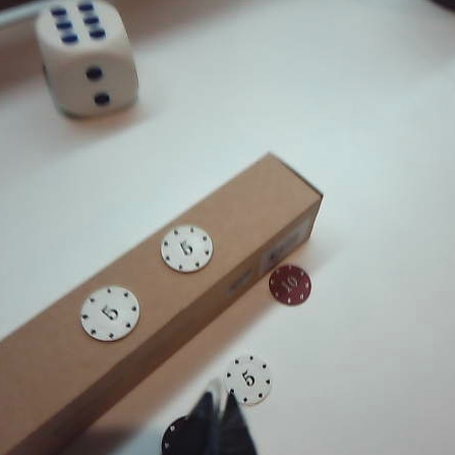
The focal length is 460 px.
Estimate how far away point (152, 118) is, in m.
0.50
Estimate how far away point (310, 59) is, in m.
0.57
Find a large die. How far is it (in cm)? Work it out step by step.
Location: (89, 68)
Opposite edges: (44, 67), (129, 45)
Size in the image = sqrt((129 - 44)^2 + (67 - 45)^2) = 88 px
True size: about 8.1 cm
Distance = focal length * true size / size in the image = 460 * 8.1 / 88 = 42.3 cm
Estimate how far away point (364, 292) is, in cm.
42.2
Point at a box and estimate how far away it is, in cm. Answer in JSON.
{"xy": [40, 386], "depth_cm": 29.3}
